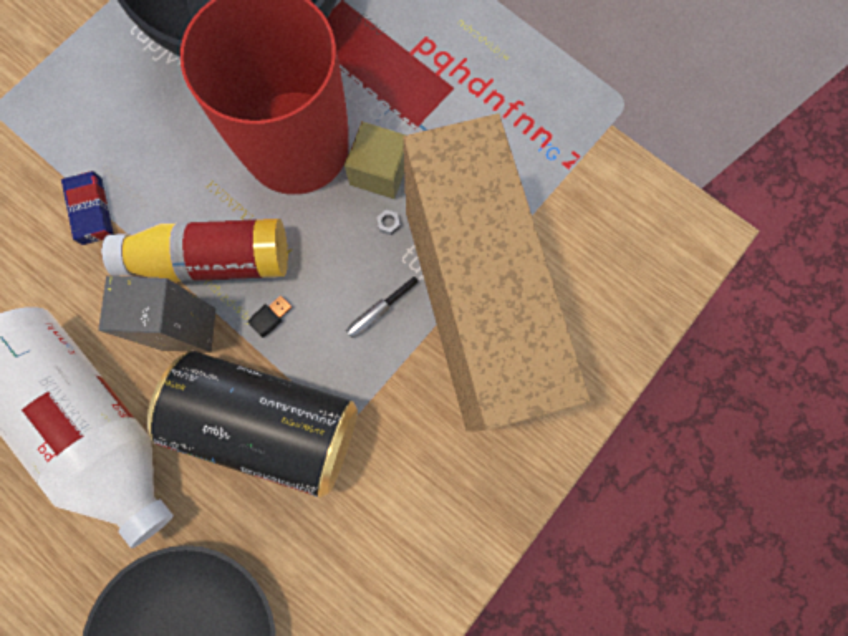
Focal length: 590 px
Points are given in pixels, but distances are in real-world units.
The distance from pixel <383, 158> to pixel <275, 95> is 11 centimeters.
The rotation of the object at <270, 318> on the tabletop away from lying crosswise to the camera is 44 degrees.
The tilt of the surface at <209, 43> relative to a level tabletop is 90 degrees.
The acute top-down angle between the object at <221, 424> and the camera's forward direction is 77 degrees.
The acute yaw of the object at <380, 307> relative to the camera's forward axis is 45 degrees.
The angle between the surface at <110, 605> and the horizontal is 47 degrees.
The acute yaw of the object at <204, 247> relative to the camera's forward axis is 82 degrees.
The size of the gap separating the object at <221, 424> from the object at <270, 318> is 3 centimeters.
